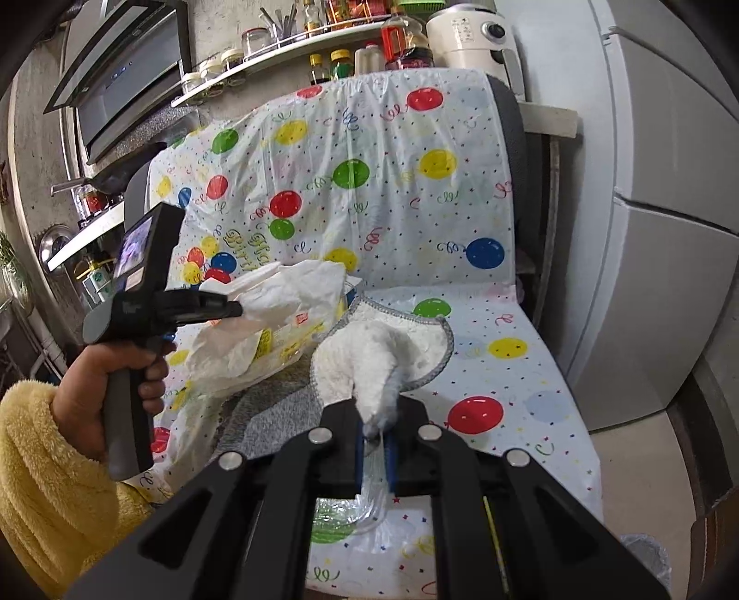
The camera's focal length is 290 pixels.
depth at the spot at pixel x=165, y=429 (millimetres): 246
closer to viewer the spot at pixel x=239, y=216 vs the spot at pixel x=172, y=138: spot at pixel x=239, y=216
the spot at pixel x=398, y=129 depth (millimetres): 327
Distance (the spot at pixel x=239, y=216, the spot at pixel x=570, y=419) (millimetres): 497
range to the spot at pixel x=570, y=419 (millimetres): 188
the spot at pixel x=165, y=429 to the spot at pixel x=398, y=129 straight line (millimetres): 478
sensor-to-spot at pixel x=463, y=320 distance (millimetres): 357
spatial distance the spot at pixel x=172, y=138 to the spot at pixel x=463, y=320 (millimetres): 1237
